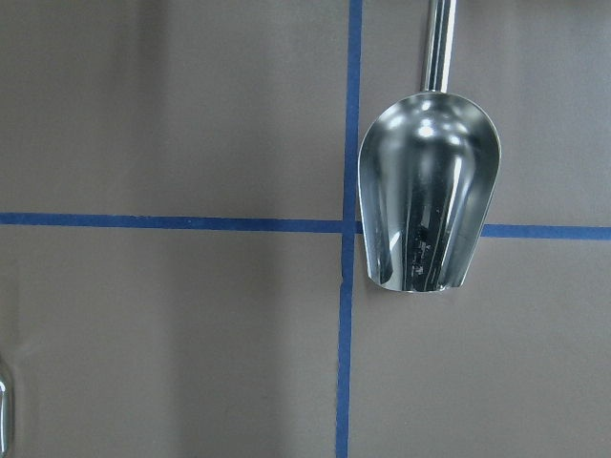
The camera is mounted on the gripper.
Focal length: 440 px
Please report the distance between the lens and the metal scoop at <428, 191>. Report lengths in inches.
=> 12.5 in
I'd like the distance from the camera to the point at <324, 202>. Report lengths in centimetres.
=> 35.1 cm
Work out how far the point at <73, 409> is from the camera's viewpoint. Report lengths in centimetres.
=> 36.3 cm
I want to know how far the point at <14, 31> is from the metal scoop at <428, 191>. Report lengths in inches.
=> 14.0 in
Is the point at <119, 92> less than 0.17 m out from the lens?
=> Nope
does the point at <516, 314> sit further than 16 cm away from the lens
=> Yep
